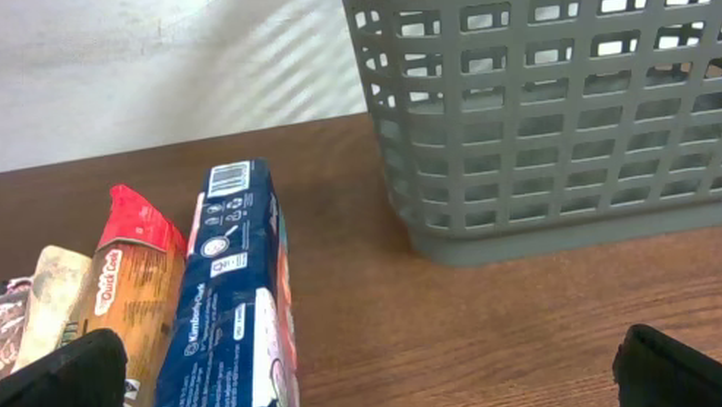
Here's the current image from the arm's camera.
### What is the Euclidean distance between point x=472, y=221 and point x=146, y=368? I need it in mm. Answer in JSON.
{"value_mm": 216}

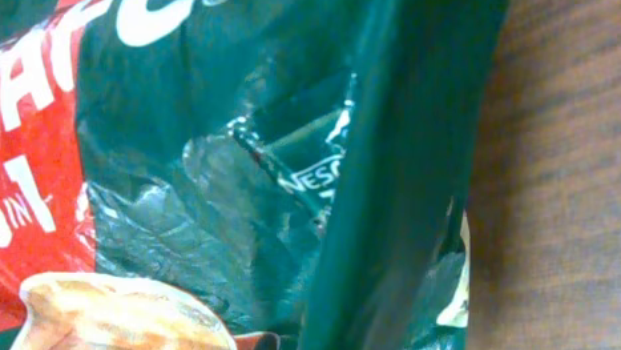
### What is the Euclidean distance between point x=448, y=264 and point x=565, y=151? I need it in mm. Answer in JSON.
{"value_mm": 32}

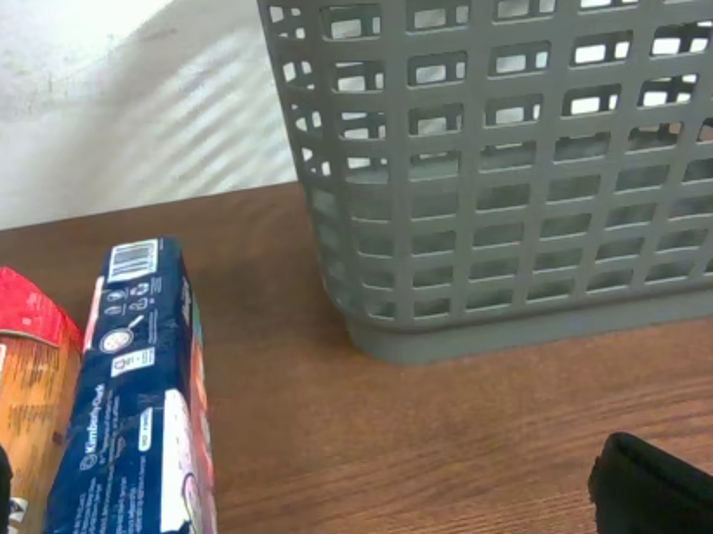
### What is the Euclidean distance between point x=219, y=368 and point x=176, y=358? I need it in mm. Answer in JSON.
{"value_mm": 96}

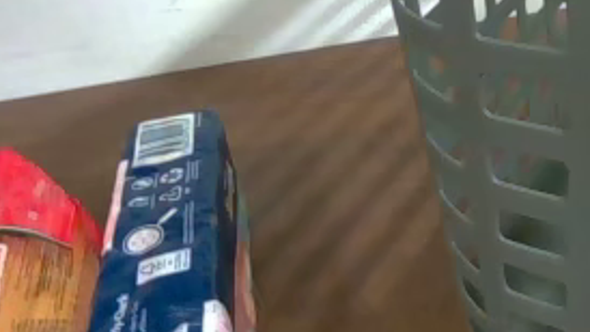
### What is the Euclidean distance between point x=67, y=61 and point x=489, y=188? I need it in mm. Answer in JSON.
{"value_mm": 506}

